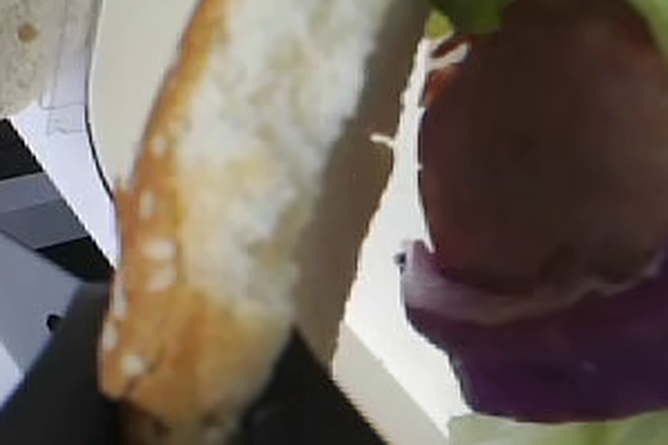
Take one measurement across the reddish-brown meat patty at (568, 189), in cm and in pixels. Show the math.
Real size ≈ 4.2 cm
Endpoints: (481, 37), (623, 283)
Size in pixels = √((623 - 481)² + (283 - 37)²) = 284 px
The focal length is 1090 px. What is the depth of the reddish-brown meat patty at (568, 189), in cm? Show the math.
Depth = focal length × real size / size in pixels = 1090 × 4.2 / 284 = 16.1 cm
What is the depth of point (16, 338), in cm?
44.2
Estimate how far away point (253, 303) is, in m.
0.089
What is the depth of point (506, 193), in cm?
16.9
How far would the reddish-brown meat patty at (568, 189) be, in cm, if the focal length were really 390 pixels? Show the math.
Depth = focal length × real size / size in pixels = 390 × 4.2 / 284 = 5.8 cm
